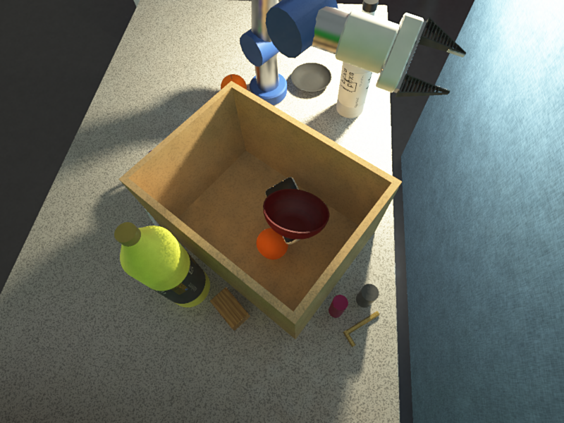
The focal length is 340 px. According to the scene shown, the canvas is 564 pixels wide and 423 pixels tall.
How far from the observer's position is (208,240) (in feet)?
2.567

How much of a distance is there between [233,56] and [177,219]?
0.694 m

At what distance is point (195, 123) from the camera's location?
66.8 centimetres

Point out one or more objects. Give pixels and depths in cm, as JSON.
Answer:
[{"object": "bowl", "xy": [311, 77], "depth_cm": 99.6}, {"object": "cylinder", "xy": [338, 306], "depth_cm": 62.3}]

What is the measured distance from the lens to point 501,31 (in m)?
0.913

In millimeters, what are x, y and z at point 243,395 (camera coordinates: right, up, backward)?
(-73, -350, -643)

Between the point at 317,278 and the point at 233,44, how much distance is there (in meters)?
0.796

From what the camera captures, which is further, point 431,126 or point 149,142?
point 431,126

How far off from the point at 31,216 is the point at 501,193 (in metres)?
2.107

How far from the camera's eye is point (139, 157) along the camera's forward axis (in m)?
0.897

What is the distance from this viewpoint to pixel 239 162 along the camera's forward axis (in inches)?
34.41

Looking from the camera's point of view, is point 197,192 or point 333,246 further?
point 197,192

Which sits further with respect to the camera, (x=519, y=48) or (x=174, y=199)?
(x=519, y=48)

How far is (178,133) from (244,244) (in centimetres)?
28.2

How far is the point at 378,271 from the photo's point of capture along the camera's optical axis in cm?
73.7

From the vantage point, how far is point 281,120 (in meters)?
0.664

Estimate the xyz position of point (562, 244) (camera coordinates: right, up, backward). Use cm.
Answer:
(52.0, -6.2, -62.8)

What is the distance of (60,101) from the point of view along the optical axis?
84.97 inches
